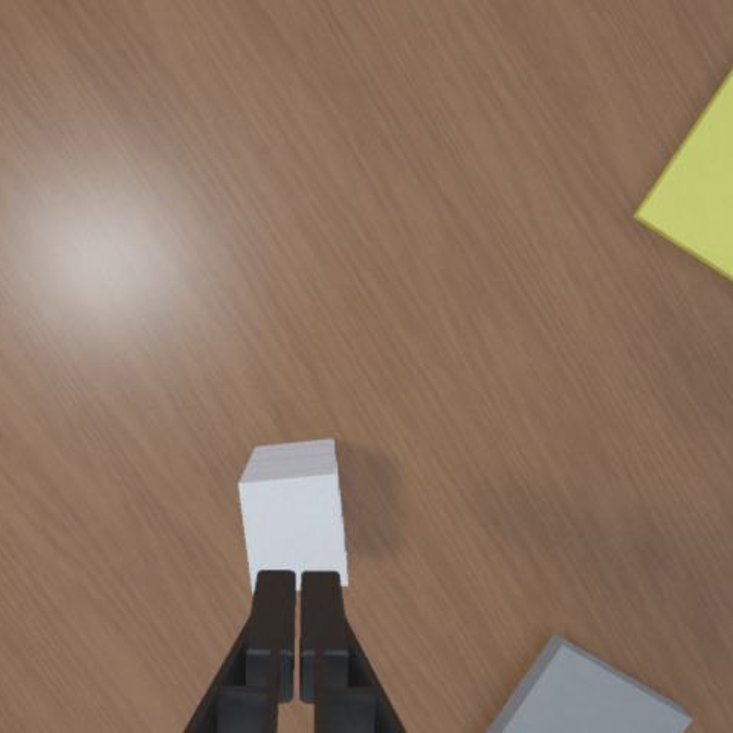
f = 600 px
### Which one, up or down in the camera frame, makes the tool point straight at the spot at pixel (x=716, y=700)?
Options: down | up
down

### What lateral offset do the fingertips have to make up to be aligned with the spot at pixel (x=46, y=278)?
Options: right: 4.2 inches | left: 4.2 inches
left: 4.2 inches

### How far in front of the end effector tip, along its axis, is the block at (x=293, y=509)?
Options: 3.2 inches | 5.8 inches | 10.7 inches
3.2 inches

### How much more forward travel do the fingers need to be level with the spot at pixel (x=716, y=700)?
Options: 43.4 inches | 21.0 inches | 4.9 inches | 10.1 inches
4.9 inches

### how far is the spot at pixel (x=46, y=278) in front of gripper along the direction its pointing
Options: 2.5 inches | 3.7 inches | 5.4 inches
5.4 inches

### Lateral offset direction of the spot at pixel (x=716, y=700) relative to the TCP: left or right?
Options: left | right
right

